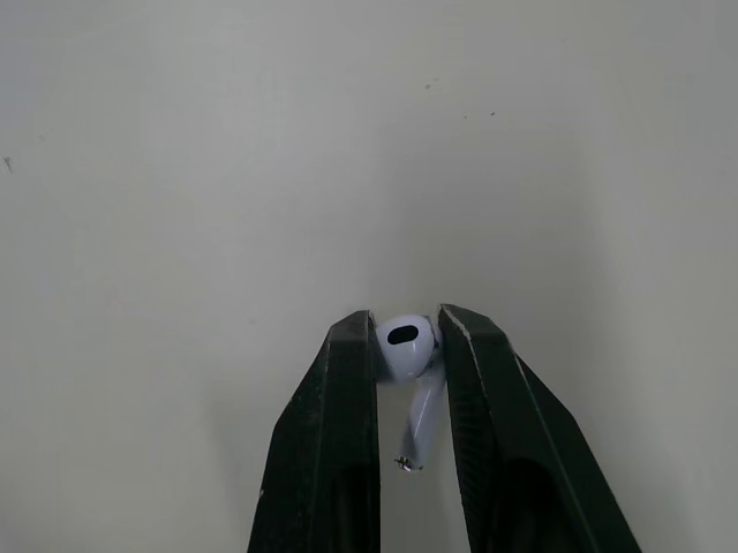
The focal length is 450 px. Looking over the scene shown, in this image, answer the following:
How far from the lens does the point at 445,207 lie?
10.8cm

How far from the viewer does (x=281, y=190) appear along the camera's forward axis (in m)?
0.108

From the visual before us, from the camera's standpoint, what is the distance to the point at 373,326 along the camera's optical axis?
9.2cm

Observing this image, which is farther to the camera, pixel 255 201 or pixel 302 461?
pixel 255 201

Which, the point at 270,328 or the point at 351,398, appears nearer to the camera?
the point at 351,398

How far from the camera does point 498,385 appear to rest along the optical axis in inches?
2.70

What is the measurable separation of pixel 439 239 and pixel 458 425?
46mm

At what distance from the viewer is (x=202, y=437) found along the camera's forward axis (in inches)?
4.28

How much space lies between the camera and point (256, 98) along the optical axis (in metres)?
0.107

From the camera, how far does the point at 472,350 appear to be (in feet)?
0.249

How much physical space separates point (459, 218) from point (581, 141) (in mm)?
36

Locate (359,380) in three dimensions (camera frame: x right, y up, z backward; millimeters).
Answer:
(-2, -16, -72)

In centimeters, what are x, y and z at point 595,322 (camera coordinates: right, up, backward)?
(5.6, -1.0, -11.1)

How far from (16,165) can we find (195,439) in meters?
0.082

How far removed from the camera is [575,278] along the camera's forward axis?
0.111 m

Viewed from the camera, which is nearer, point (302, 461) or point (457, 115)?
point (302, 461)

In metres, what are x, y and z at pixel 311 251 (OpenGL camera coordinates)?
(-0.014, 0.007, -0.108)

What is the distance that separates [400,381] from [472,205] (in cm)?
4.6

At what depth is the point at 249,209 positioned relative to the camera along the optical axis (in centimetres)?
10.8

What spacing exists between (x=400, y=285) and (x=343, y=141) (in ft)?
0.122
